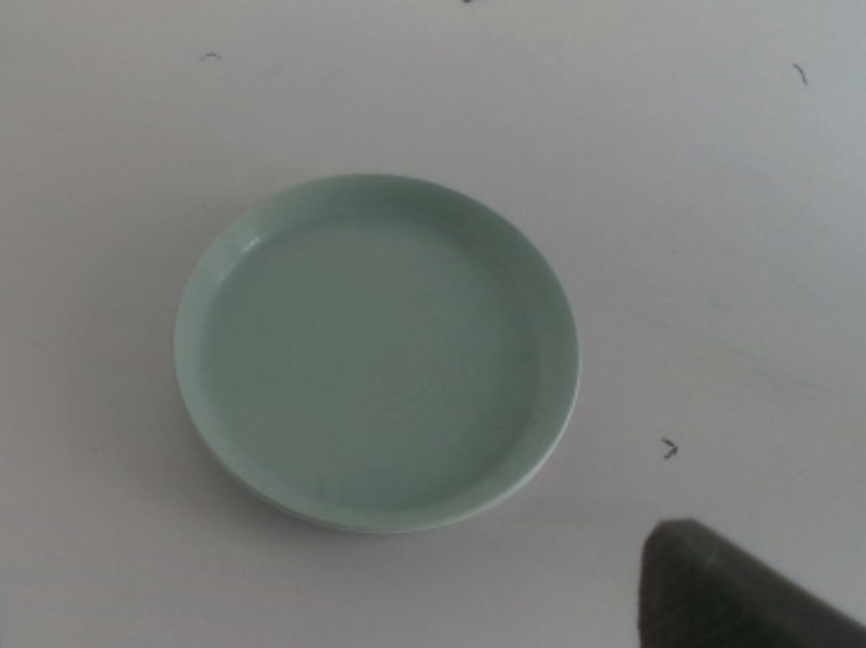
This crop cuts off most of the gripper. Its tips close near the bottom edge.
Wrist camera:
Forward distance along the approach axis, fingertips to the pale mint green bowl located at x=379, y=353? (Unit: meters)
Approx. 0.389 meters.
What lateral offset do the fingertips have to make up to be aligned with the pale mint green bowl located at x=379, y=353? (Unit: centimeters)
Right 4.2 centimeters.
